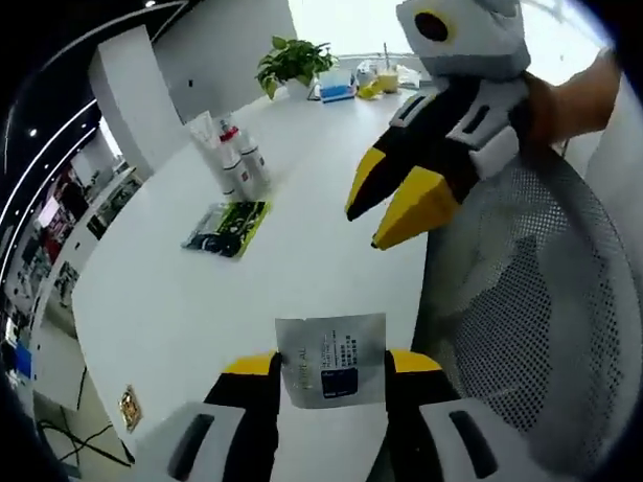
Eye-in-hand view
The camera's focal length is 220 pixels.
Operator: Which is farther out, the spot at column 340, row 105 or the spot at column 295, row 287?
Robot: Farther: the spot at column 340, row 105
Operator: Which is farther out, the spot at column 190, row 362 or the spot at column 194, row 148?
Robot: Farther: the spot at column 194, row 148
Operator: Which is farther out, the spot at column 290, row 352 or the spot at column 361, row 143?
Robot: Farther: the spot at column 361, row 143
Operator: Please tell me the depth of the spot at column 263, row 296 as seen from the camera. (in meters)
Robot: The spot at column 263, row 296 sits about 0.248 m away.
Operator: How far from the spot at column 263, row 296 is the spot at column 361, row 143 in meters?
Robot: roughly 0.377 m
